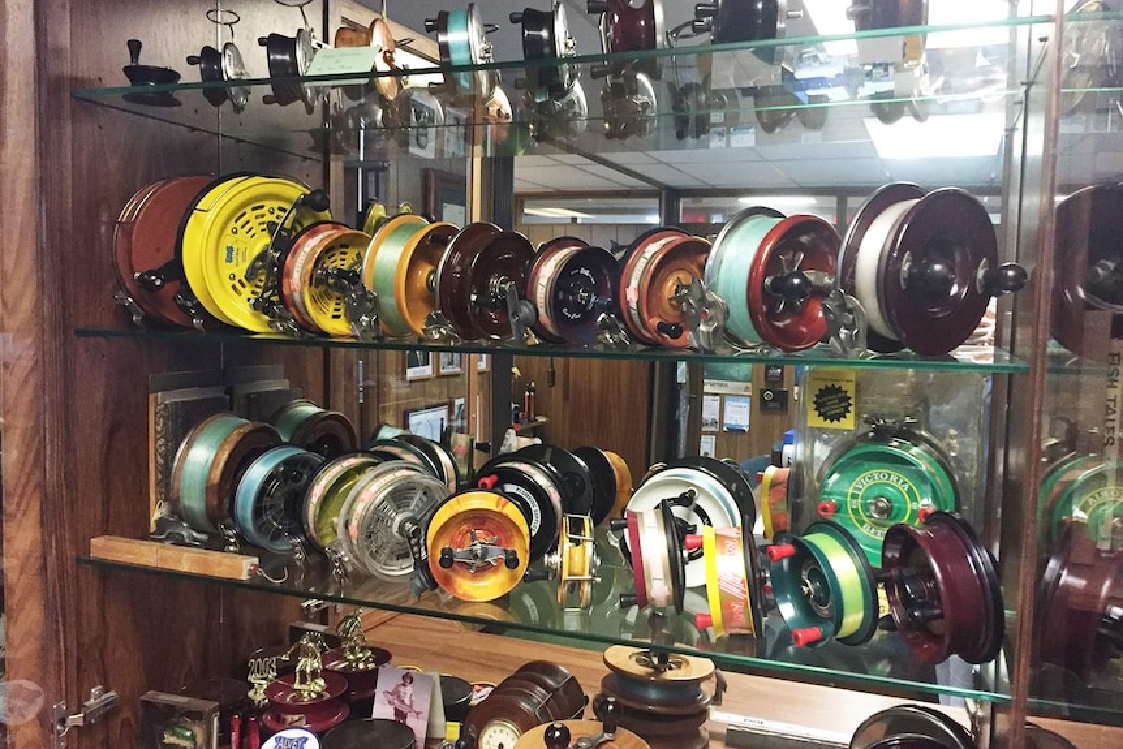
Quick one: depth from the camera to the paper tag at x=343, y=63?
The depth is 1.39 metres.

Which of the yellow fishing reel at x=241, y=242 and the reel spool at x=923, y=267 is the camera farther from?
The more distant is the yellow fishing reel.

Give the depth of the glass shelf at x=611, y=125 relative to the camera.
It's about 1.50 metres away.

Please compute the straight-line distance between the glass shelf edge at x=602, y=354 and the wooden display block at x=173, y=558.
My estimate is 0.51 metres.

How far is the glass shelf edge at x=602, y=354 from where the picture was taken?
1.29 metres.

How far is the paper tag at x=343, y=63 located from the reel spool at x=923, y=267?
That's roughly 0.63 metres.

